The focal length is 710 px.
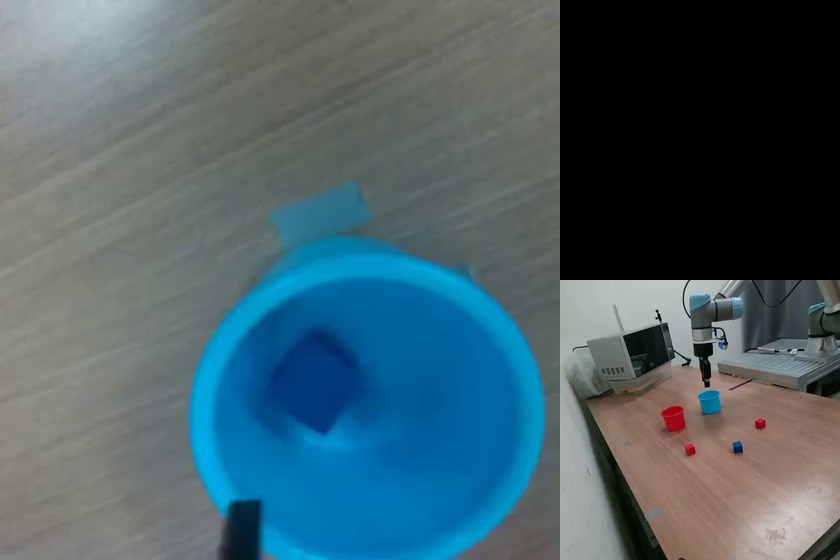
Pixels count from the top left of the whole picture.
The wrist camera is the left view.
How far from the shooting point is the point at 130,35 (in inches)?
9.72

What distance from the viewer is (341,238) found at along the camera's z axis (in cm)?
25.7

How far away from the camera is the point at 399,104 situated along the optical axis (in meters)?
0.251

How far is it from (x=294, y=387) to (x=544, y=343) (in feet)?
0.327

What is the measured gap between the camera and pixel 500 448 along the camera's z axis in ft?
0.707

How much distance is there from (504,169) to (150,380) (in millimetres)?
155

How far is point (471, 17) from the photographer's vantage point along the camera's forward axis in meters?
0.244

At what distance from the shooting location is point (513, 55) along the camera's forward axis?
0.808 feet

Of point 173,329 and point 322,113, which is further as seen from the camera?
point 173,329

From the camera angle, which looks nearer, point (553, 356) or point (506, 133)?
point (506, 133)

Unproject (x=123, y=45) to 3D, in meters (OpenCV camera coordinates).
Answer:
(-0.054, -0.081, 0.248)

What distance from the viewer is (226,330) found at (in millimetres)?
199

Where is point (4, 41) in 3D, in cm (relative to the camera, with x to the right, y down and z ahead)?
(-9.4, -8.2, 24.8)

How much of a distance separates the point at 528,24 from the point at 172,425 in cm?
19.6

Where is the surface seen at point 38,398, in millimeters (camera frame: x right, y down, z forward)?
(-95, 46, 282)

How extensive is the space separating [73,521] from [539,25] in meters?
0.259

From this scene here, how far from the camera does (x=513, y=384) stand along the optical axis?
20.6 centimetres

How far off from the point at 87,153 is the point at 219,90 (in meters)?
0.053

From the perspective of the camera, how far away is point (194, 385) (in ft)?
0.675

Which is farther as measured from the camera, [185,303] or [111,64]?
[185,303]

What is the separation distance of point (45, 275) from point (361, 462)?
138 millimetres
